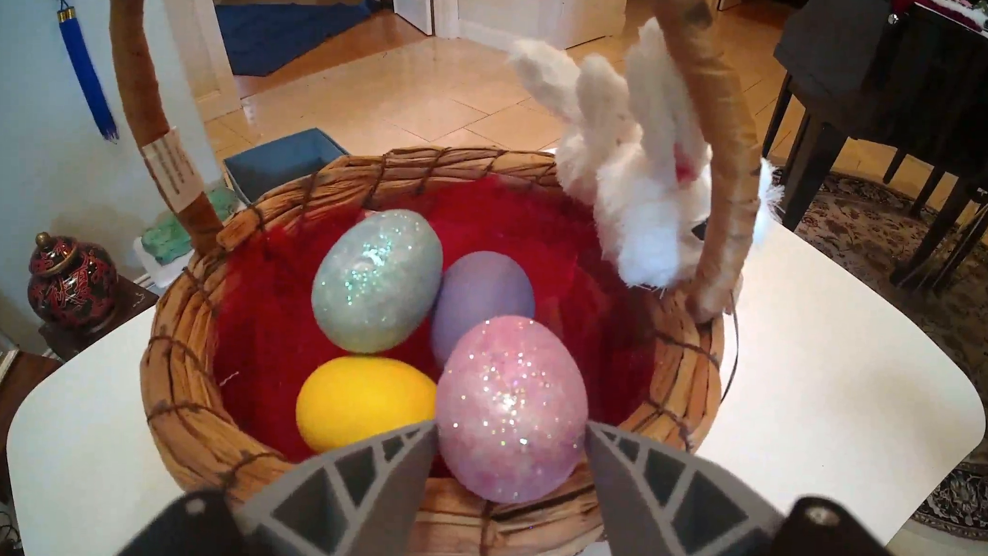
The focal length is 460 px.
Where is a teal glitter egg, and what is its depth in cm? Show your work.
Position in the image: (374, 282)
Edges: (329, 339), (429, 224)
Apparent size = sqrt((429 - 329)^2 + (339 - 224)^2) = 152 px
Actual size ≈ 5.2 cm
Distance from the camera = focal length * actual size / apparent size = 460 * 5.2 / 152 = 15.7 cm
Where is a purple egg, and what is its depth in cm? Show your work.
Position in the image: (484, 291)
Edges: (430, 324), (524, 272)
Apparent size = sqrt((524 - 430)^2 + (324 - 272)^2) = 107 px
Actual size ≈ 4.1 cm
Distance from the camera = focal length * actual size / apparent size = 460 * 4.1 / 107 = 17.6 cm
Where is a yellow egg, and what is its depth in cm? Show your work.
Position in the image: (365, 401)
Edges: (295, 415), (426, 375)
Apparent size = sqrt((426 - 295)^2 + (415 - 375)^2) = 137 px
Actual size ≈ 4.5 cm
Distance from the camera = focal length * actual size / apparent size = 460 * 4.5 / 137 = 15.1 cm
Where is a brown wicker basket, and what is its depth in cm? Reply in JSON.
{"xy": [188, 358], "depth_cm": 16.2}
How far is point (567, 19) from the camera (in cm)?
294.8
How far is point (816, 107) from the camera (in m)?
1.13
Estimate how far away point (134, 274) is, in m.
1.17
